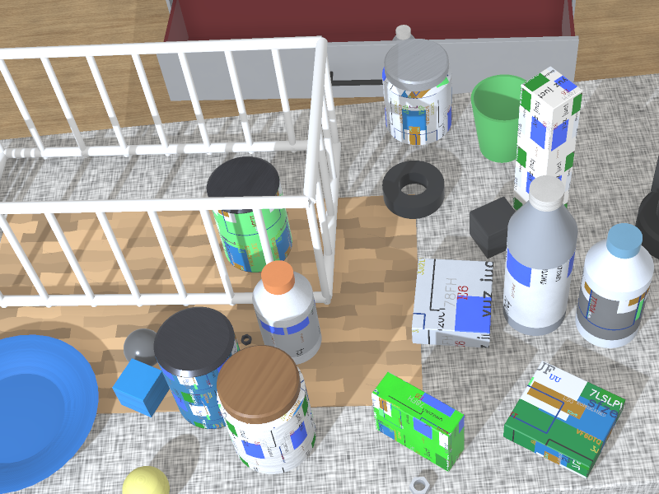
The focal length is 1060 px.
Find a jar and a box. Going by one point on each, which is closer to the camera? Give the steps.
Jar: pixel (266, 409), depth ≈ 89.5 cm
Box: pixel (453, 303), depth ≈ 104.0 cm
Comparison: 89.5 < 104.0
Answer: jar
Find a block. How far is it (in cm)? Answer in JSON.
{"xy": [491, 226], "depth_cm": 107.9}
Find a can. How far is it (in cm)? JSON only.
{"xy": [195, 361], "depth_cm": 93.5}
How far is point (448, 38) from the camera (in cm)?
226.2
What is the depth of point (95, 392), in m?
1.033
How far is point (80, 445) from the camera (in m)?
1.001
